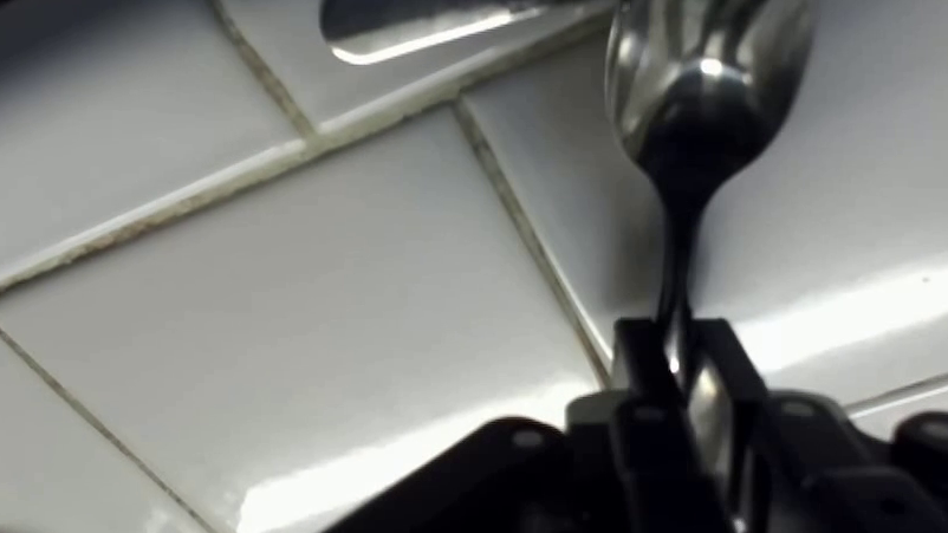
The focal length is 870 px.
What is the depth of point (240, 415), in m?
0.200
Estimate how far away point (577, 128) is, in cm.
15.7
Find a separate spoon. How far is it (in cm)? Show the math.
Location: (713, 24)
Endpoints: (606, 97), (755, 159)
Span in pixels = sqrt((755 - 606)^2 + (159 - 97)^2) = 161 px
Real span ≈ 2.7 cm
Depth = focal length * real span / span in pixels = 870 * 2.7 / 161 = 14.6 cm
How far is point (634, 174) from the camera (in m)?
0.163
